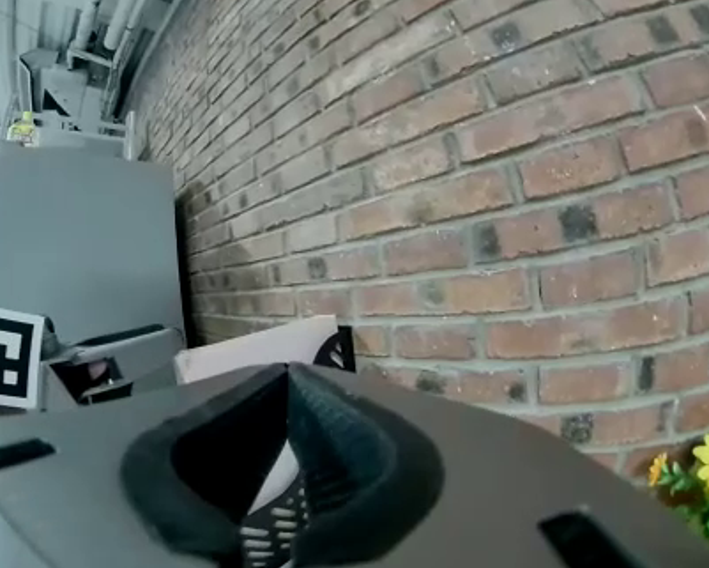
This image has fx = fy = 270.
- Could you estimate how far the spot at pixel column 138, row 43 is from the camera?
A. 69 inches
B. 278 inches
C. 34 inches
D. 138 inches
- C
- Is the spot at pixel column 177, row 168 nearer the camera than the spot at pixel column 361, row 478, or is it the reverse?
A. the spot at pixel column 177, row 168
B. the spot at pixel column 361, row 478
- B
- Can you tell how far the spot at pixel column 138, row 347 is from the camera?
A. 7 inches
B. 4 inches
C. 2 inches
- A
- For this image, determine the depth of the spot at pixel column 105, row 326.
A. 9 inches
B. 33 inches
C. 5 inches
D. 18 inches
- D
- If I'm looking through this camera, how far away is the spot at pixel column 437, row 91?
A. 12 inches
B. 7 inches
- A
